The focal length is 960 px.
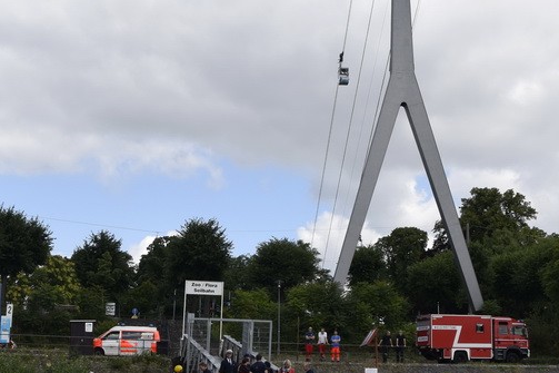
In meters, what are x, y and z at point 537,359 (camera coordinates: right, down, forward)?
(15.72, 10.50, 58.35)

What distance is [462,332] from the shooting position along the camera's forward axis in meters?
53.2

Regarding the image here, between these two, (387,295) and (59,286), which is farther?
(59,286)

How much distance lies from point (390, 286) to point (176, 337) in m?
13.7

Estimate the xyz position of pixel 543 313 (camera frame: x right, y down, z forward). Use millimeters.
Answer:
(19471, 9324, 70366)

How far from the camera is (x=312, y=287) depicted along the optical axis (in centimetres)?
5609

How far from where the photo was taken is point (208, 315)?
36355mm

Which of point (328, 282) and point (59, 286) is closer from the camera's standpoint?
point (328, 282)

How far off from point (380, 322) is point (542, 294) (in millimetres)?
22453

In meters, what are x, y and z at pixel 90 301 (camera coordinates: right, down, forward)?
(-12.99, 7.88, 67.23)

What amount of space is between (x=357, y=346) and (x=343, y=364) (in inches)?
202

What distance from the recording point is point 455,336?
53069mm

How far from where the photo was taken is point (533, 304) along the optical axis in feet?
244

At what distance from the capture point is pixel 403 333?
54024 mm

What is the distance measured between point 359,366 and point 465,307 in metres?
33.9

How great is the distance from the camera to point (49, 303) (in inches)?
2470

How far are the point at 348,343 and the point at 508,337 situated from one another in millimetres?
9391

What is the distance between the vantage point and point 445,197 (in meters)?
62.7

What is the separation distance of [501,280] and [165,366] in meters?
39.5

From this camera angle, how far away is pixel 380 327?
2188 inches
